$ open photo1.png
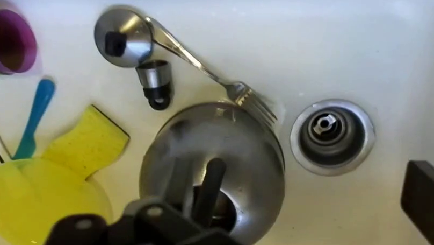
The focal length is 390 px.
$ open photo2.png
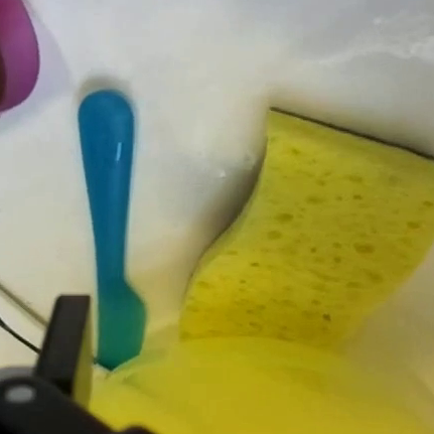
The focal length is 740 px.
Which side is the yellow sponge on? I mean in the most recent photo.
Right.
